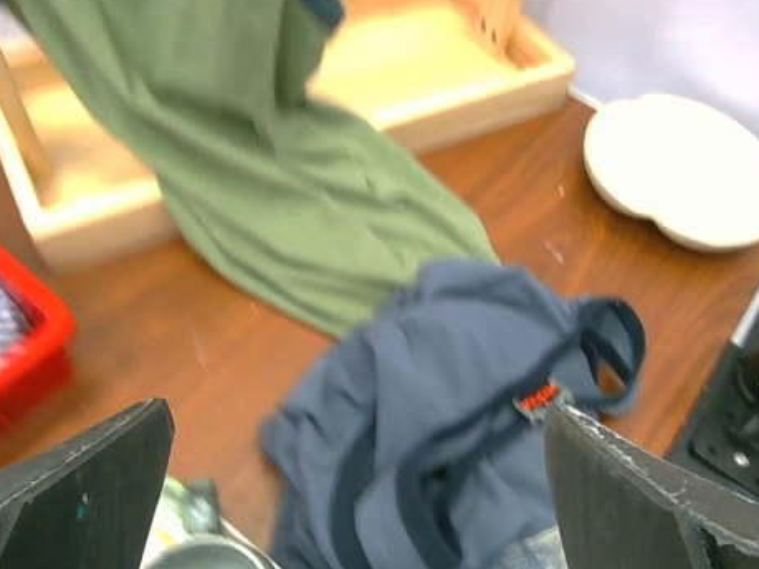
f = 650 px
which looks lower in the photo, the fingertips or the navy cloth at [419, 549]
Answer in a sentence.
The navy cloth at [419, 549] is lower in the photo.
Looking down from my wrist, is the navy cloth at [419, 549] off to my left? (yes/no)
No.
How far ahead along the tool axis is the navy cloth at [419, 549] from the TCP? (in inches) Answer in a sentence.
Ignoring sideways offset, the navy cloth at [419, 549] is ahead of the fingertips along the tool axis by 2.3 inches.
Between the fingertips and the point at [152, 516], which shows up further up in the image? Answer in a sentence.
The fingertips are further up in the image.
